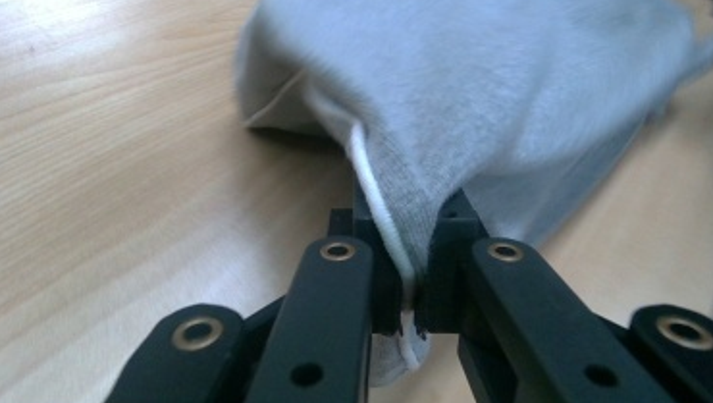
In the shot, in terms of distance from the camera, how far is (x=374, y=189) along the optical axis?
0.09 meters

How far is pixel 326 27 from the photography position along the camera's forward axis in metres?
0.15

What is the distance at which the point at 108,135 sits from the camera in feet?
0.68

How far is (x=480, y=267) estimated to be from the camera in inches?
2.86

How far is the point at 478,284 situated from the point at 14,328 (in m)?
0.17

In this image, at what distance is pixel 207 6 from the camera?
0.27 meters

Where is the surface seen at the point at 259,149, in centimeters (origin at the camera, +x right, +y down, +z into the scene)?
(-5.0, -2.7, 21.9)

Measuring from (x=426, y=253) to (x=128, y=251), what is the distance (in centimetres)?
14.4

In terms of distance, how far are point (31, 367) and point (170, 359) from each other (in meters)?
0.14

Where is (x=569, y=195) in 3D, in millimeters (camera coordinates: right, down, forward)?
(121, -3, 233)

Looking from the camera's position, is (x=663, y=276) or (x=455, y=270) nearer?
(x=455, y=270)

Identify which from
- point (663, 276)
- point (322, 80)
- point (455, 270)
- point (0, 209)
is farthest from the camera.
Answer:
point (663, 276)

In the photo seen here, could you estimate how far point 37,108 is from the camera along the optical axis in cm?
20.6

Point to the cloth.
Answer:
[501, 80]

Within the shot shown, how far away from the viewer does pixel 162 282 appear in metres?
0.18

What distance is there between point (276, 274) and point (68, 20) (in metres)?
0.19

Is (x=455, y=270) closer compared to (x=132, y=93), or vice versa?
(x=455, y=270)

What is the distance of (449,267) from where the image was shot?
0.09 metres
